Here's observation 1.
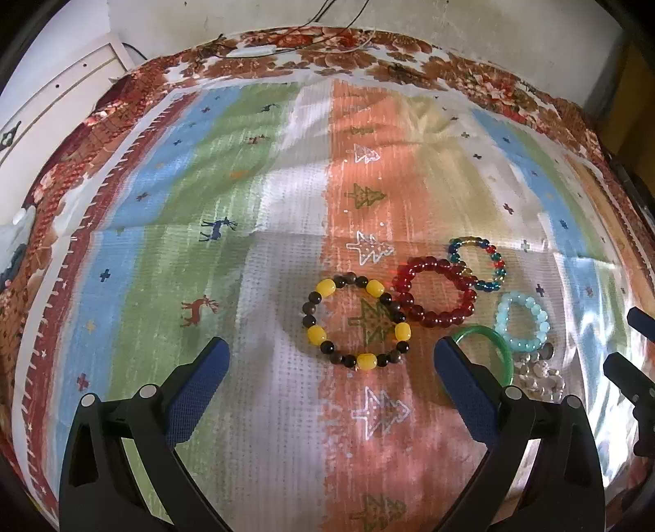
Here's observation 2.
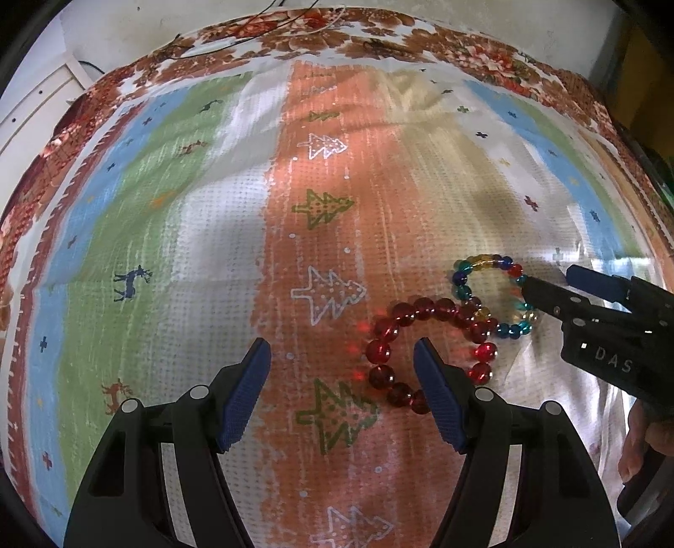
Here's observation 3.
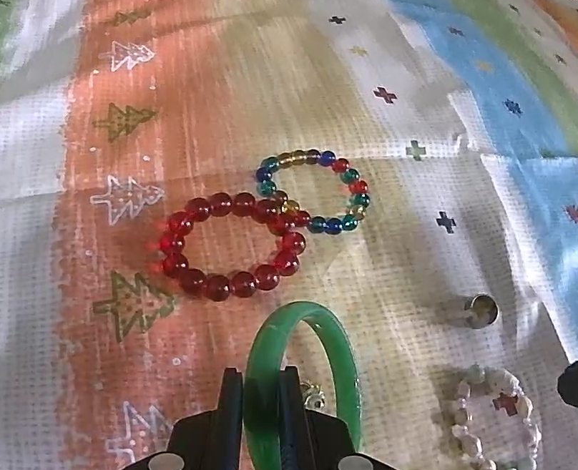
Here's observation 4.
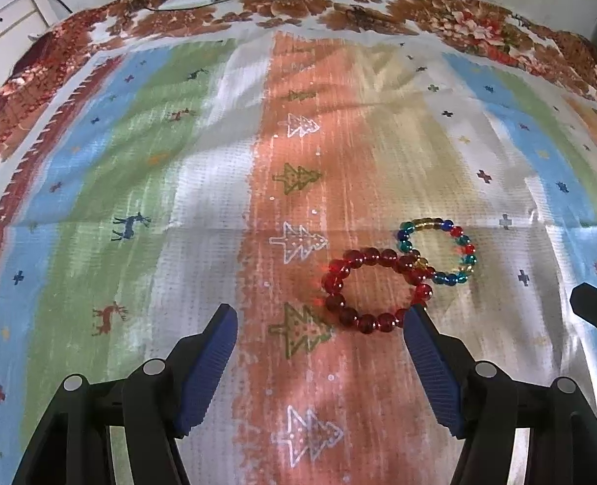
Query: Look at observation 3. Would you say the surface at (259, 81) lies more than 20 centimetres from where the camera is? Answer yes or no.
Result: yes
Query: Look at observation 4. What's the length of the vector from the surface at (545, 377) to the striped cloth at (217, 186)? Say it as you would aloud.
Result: thirty-two centimetres
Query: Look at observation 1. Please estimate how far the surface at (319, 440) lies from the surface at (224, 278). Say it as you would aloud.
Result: fifteen centimetres
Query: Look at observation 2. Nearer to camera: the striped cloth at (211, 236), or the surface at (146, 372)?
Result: the surface at (146, 372)
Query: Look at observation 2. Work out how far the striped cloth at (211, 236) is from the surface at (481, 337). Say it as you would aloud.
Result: nineteen centimetres
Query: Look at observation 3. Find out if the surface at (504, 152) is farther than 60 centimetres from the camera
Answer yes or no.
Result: no
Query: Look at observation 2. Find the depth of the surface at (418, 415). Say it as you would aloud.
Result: twelve centimetres
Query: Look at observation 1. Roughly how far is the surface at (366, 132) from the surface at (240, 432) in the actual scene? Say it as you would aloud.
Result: thirty-seven centimetres
